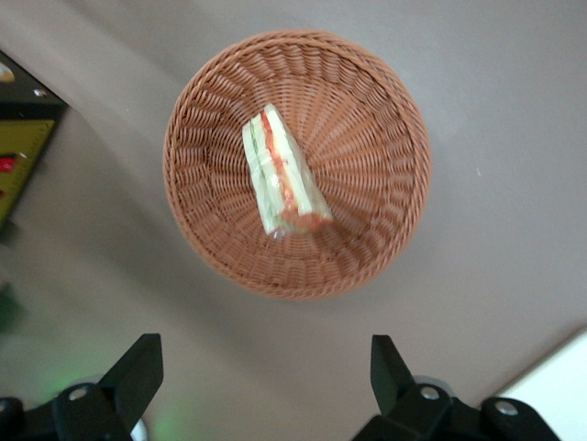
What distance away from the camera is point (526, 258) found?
43.5 cm

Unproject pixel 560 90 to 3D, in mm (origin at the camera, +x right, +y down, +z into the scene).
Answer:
(283, -144, 379)

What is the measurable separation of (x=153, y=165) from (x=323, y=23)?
0.269 metres

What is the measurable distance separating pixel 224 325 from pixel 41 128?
346 mm

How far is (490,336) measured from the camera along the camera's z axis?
0.472m

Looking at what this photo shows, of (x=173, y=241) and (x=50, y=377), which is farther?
(x=50, y=377)

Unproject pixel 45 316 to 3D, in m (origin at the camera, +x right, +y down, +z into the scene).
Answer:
(-0.393, 0.143, 0.555)

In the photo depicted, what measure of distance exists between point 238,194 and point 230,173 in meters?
0.028

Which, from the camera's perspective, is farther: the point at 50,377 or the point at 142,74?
the point at 50,377

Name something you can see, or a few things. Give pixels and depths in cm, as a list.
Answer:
- sandwich (282, 174): 34.1 cm
- basket (367, 165): 41.2 cm

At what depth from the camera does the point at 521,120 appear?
15.41 inches

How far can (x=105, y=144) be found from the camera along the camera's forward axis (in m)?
0.461

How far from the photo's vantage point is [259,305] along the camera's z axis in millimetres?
502

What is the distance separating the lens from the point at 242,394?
21.70 inches

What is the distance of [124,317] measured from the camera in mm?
537

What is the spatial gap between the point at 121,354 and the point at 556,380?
63.0cm

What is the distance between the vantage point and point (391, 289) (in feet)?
1.542

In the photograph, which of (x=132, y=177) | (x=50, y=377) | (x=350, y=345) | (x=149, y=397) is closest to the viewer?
(x=149, y=397)
